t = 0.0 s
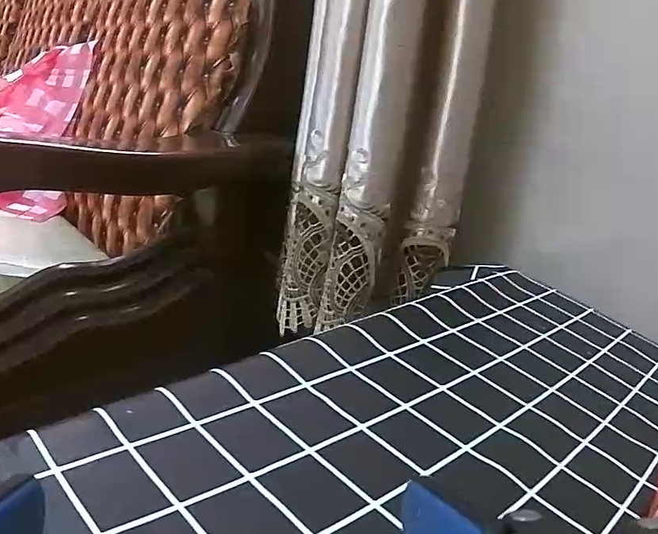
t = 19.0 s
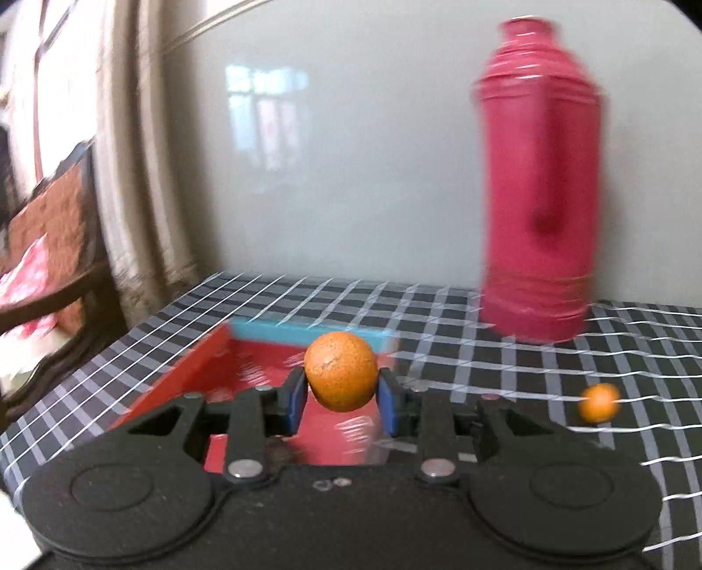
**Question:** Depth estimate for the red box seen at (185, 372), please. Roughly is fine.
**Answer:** About 25 centimeters

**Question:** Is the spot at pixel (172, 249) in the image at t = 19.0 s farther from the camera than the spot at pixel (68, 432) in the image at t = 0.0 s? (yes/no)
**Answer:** Yes

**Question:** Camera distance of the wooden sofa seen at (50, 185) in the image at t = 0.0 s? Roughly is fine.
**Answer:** About 52 centimeters

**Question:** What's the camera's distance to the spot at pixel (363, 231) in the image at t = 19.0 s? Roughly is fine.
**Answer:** About 51 centimeters

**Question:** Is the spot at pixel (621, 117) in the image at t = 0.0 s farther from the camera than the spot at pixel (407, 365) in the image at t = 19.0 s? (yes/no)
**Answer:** Yes

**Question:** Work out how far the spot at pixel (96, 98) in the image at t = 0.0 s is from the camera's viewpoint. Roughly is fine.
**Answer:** About 88 centimeters

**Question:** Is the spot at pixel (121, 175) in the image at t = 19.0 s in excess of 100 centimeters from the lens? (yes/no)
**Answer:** No

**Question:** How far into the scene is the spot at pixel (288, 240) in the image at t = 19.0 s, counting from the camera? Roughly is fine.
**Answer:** About 57 centimeters

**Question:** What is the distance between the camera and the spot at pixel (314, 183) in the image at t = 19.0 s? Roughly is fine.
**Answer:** About 51 centimeters

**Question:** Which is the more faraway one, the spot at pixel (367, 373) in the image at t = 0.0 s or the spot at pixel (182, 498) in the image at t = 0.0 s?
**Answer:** The spot at pixel (367, 373) in the image at t = 0.0 s

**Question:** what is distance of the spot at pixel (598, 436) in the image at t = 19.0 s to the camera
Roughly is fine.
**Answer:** About 19 centimeters

